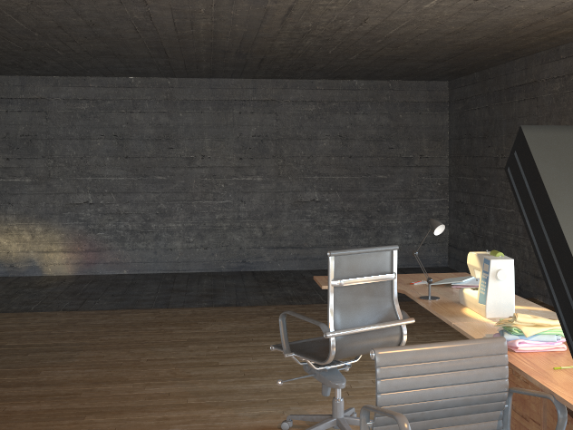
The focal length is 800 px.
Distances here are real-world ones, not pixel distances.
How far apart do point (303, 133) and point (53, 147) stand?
3.28 meters

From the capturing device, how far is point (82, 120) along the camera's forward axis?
10565 millimetres

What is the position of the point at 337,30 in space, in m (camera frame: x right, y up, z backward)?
(0.43, 1.54, -6.59)

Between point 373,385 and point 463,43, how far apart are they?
11.8 ft

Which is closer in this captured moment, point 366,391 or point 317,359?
point 317,359

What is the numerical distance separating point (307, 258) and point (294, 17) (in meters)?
5.41

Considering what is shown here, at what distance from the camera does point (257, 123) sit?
10.8 m

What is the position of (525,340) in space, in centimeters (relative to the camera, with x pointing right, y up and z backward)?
(88, -46, -294)

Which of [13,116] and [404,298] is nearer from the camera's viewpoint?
[404,298]

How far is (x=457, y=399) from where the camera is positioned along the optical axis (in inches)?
102

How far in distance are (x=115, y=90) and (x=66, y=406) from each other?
6.46 meters

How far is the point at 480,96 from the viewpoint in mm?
9699

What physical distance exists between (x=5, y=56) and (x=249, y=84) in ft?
11.0

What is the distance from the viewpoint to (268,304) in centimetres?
846

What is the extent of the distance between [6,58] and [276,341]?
14.8ft

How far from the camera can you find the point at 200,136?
35.2ft

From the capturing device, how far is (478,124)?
386 inches

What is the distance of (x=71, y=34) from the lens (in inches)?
270

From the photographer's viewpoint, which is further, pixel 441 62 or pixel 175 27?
pixel 441 62

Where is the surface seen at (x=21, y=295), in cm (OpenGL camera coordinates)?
(-296, -89, -917)

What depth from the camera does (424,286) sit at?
14.7ft

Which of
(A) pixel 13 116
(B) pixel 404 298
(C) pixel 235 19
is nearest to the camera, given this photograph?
(C) pixel 235 19

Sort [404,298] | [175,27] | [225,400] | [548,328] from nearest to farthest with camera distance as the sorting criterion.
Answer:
1. [548,328]
2. [225,400]
3. [175,27]
4. [404,298]
